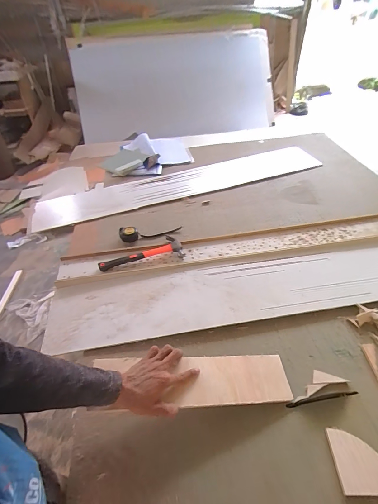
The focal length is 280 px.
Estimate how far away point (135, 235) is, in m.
0.971
